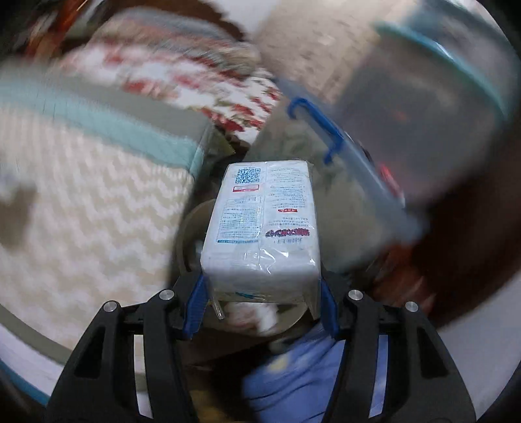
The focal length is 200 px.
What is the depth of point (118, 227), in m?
0.174
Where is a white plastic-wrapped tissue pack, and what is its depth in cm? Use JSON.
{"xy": [261, 253], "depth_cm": 9.9}
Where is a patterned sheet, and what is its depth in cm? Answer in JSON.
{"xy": [174, 78], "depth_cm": 67.6}
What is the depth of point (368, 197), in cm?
28.0
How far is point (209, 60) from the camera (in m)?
1.095
